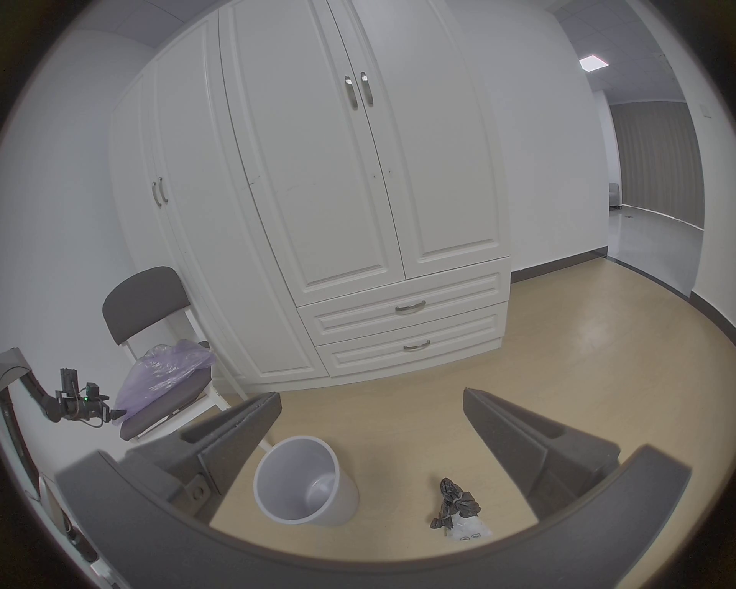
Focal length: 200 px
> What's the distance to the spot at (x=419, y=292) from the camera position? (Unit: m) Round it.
Looks like 0.67 metres.
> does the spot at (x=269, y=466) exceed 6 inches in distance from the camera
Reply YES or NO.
YES.
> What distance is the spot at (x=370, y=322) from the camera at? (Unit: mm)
It's roughly 721 millimetres from the lens.
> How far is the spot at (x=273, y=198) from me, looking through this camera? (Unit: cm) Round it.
Estimated at 53 centimetres.
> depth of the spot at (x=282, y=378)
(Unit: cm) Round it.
That's 86 centimetres.
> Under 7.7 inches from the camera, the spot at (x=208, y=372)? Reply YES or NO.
NO.
